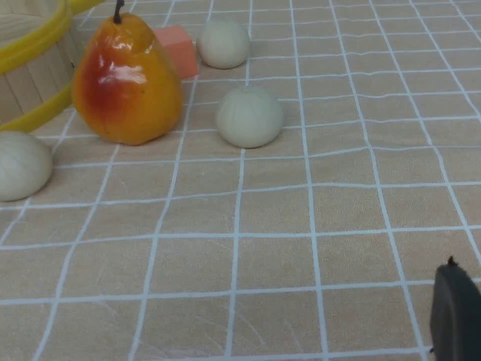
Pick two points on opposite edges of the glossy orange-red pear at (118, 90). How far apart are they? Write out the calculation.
True size ≈ 8.0 cm
Edges: (87, 123), (162, 46)
Apparent size = √((162 − 87)² + (123 − 46)²) = 107 px
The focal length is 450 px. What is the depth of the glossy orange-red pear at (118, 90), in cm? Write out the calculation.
Depth = focal length × true size ÷ apparent size = 450 × 8.0 ÷ 107 = 33.6 cm
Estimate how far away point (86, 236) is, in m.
0.288
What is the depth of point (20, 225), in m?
0.297
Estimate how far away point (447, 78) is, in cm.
42.4
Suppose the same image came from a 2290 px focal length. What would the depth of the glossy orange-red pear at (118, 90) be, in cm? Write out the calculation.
Depth = focal length × true size ÷ apparent size = 2290 × 8.0 ÷ 107 = 171.2 cm
